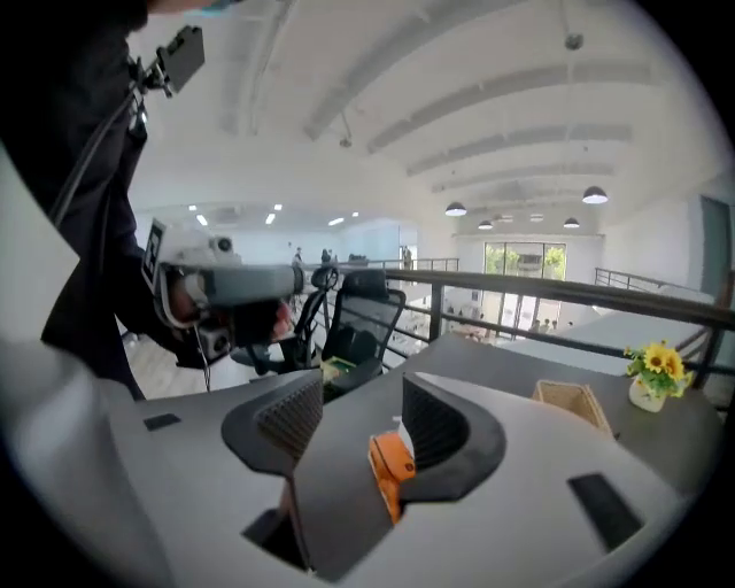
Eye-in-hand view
Q1. What's the distance to the spot at pixel (369, 389) from the camera position? Measure in centimeters.
A1. 44.4 cm

Q2. what is distance of the spot at pixel (326, 142) to the camera
Measure in centimeters.
A2. 295.0 cm

Q3. closest to cam between the spot at pixel (286, 199) and the spot at pixel (276, 254)?
A3. the spot at pixel (286, 199)

Q4. Please estimate how far the spot at pixel (286, 199) lies from the spot at pixel (276, 254). Measure in centimeters.
A4. 201.0 cm

Q5. Does the spot at pixel (270, 333) sit beyond the 10 cm mark from the camera?
A5. yep

Q6. Which of the spot at pixel (379, 371) or the spot at pixel (385, 399) is the shorter distance from the camera?
A6. the spot at pixel (385, 399)

Q7. Between the spot at pixel (379, 371) and the spot at pixel (270, 333), what's the distance? Measure in centimeters.
A7. 55.7 cm

